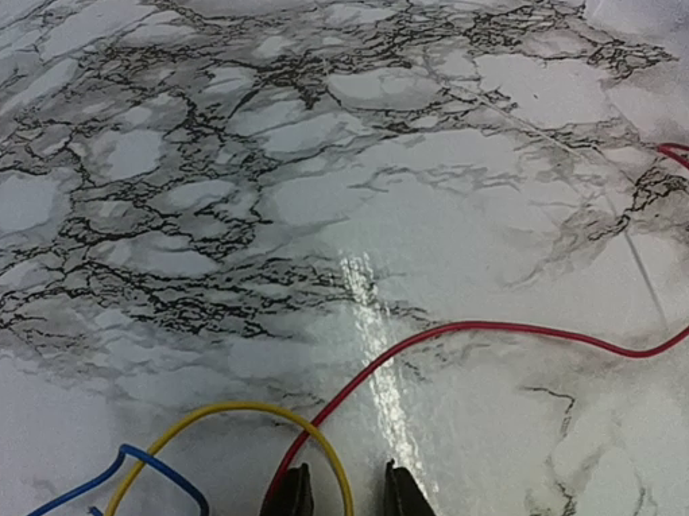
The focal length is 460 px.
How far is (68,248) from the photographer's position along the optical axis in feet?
0.406

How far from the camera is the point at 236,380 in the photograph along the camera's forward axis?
109 millimetres

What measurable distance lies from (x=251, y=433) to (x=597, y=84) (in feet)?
0.596

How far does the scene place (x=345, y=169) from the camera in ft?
0.450

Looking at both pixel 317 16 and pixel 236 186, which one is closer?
pixel 236 186

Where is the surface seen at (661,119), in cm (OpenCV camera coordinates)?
(13.4, -5.8, 15.5)

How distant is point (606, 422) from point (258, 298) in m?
0.101

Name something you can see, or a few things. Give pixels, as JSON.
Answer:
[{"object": "blue cable", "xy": [76, 495]}, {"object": "yellow cable", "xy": [242, 406]}, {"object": "red cable", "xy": [552, 333]}]

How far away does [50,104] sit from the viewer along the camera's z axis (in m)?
0.152

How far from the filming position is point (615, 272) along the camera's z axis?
0.123 metres

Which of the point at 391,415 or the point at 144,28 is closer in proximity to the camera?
the point at 391,415

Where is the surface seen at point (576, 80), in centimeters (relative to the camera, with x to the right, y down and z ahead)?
(9.5, -7.3, 16.1)

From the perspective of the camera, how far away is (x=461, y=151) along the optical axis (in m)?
0.141

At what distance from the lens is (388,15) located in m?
0.174

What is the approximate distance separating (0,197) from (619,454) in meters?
0.215

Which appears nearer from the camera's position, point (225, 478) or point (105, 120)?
point (225, 478)

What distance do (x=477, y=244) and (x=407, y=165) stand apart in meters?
0.033

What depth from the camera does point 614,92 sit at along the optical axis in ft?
0.524
